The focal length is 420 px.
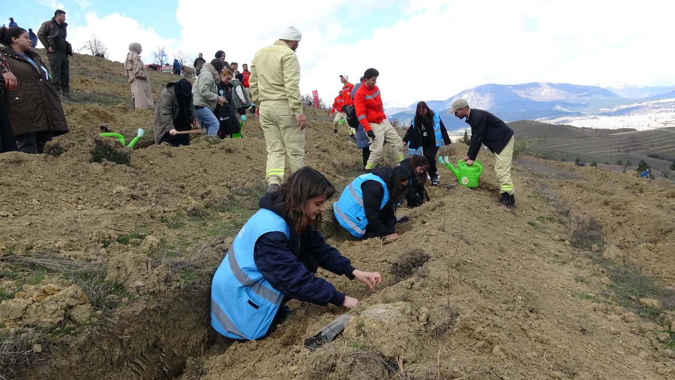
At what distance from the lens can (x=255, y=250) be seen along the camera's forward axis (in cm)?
261

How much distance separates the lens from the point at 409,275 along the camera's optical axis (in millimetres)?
3336

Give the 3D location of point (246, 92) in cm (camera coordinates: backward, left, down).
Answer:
(-853, 187, -199)

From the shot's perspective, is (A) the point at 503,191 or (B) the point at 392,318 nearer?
(B) the point at 392,318

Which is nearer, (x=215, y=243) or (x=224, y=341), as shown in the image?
(x=224, y=341)

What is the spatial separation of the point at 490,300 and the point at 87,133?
725 cm

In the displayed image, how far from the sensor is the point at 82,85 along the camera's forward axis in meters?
13.4

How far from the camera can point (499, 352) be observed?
227 cm

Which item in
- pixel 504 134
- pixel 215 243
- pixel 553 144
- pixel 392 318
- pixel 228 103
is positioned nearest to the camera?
pixel 392 318

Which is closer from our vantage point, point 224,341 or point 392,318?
point 392,318

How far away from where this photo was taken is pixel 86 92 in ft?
39.6

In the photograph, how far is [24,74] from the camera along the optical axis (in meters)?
4.83

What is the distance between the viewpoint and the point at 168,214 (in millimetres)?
4367

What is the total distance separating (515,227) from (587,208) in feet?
6.84

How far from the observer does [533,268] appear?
4125 millimetres

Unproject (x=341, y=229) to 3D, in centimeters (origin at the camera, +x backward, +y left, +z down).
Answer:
(-543, -6, 52)

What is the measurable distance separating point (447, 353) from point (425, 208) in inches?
141

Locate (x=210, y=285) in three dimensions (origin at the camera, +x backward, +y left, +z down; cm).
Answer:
(-333, 102, 76)

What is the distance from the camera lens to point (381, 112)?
6.94 m

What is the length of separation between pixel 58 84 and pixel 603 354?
38.6 ft

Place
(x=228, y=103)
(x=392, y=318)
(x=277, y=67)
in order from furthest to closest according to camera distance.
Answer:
(x=228, y=103)
(x=277, y=67)
(x=392, y=318)

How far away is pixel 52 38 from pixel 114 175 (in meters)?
5.78

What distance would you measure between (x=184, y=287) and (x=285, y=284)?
1.00 metres
